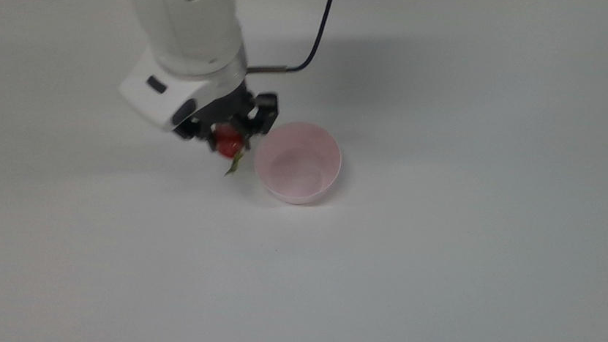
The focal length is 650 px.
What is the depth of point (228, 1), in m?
0.561
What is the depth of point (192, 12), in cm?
53.3
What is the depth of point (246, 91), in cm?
71.5
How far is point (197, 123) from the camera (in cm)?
79.3
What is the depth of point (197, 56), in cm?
58.9
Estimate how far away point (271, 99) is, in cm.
75.5
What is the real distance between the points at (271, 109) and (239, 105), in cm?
5.1
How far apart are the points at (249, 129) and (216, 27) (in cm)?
24.0
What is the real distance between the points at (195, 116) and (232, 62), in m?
0.106
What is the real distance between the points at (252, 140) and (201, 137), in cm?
6.4
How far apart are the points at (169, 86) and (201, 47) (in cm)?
6.9
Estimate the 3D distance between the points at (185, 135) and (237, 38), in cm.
20.5
